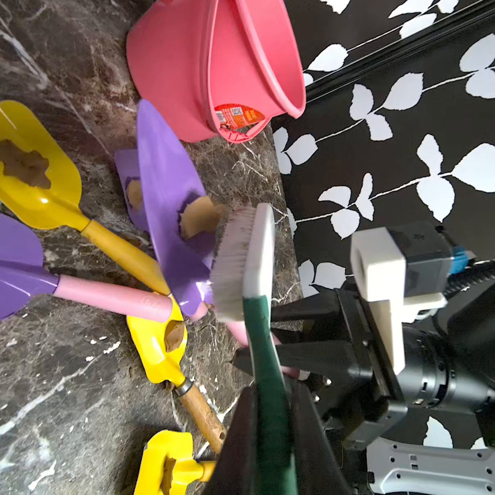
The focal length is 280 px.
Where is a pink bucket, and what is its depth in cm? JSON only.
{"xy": [213, 55], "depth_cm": 29.4}
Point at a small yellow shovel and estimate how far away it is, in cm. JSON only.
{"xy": [48, 208], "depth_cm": 23.6}
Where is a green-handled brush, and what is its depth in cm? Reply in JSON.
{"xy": [276, 477], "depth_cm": 7.0}
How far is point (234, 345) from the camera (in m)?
0.440
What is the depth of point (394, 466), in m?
0.415
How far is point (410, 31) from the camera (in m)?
0.676
